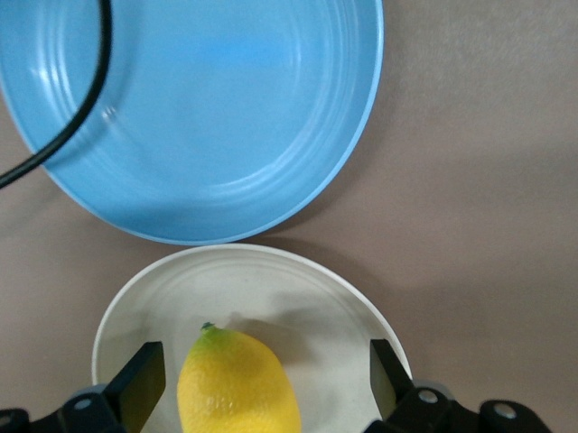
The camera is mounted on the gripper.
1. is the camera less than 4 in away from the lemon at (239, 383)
no
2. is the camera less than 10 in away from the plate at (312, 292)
yes
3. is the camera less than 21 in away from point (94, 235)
yes
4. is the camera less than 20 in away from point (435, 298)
yes
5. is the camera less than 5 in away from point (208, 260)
no
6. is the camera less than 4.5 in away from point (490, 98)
no
